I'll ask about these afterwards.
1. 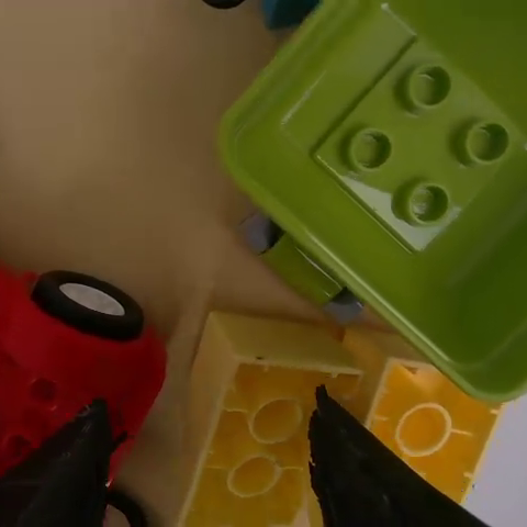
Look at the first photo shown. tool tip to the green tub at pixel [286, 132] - 6.5 centimetres
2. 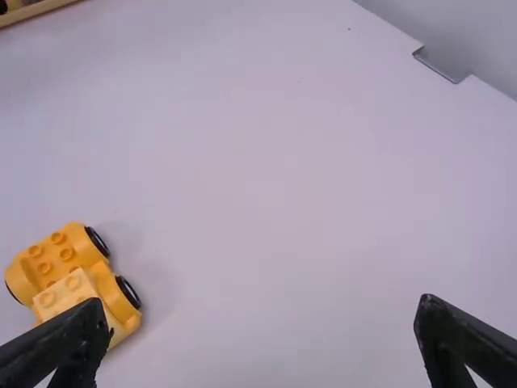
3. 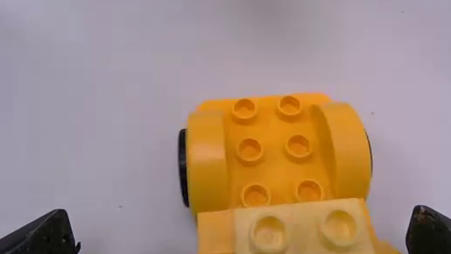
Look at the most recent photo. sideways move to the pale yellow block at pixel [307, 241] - right: 1.5 centimetres
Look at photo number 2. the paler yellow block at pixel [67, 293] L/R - left
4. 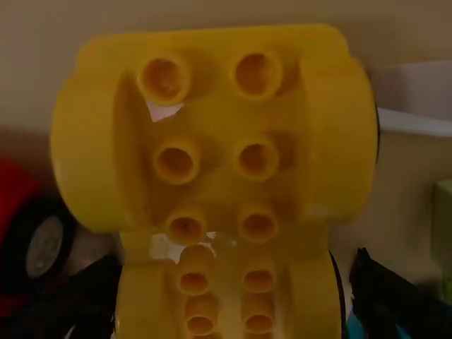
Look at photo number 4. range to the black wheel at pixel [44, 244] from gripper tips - 5.8 centimetres
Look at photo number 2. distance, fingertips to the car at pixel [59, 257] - 18.7 centimetres
